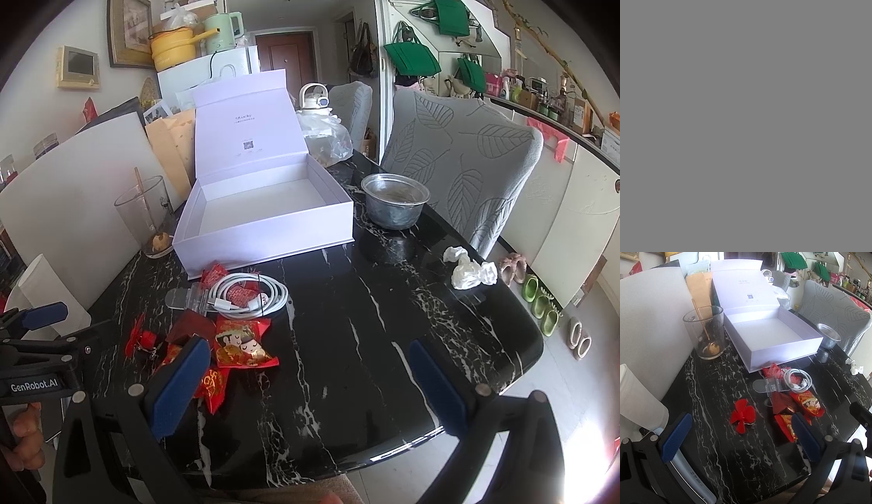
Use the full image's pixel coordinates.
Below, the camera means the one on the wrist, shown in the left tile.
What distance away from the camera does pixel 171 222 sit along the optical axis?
0.315 m

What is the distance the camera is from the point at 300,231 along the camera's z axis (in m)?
0.278

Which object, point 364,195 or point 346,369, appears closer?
point 346,369

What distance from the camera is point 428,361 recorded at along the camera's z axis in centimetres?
8.1

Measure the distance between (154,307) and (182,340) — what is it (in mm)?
100

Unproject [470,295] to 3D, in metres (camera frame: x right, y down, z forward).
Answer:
(0.185, 0.031, 0.226)

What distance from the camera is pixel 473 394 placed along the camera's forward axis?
0.187ft

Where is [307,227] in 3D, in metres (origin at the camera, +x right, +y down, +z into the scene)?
(-0.001, -0.048, 0.278)

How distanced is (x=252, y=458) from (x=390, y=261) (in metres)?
0.253

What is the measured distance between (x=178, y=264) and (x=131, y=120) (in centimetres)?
32.6

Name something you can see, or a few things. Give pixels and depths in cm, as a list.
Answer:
- open white box (264,209): 38.4 cm

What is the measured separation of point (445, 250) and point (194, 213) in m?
0.371

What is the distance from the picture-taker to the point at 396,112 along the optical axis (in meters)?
0.529

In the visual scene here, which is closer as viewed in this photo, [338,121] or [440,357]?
[440,357]

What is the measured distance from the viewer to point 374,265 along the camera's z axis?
27.5cm

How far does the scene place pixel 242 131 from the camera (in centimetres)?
42.2

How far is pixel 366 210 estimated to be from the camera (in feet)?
1.101

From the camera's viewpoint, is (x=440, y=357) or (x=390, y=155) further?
(x=390, y=155)
